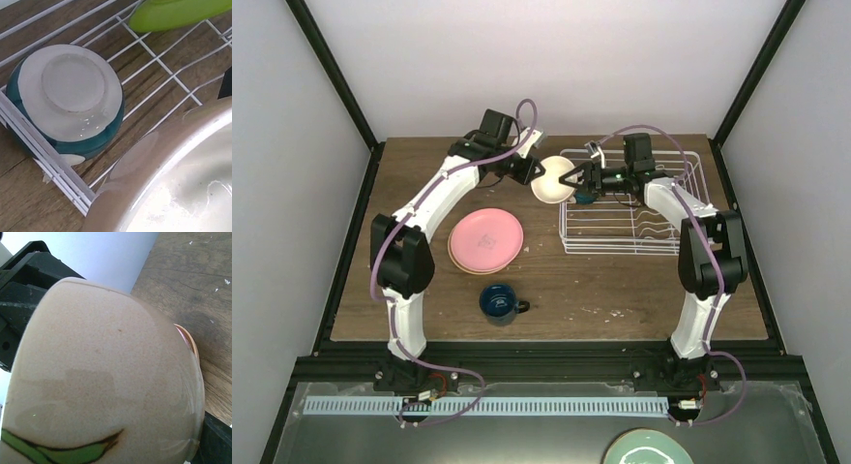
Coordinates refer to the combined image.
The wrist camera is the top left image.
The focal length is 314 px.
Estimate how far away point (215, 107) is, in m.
0.08
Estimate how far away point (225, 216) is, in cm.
13.6
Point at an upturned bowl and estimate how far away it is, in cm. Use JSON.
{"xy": [69, 104], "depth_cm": 25.4}
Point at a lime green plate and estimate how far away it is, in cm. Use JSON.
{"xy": [192, 0], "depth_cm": 30.8}
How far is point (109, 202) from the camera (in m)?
0.08
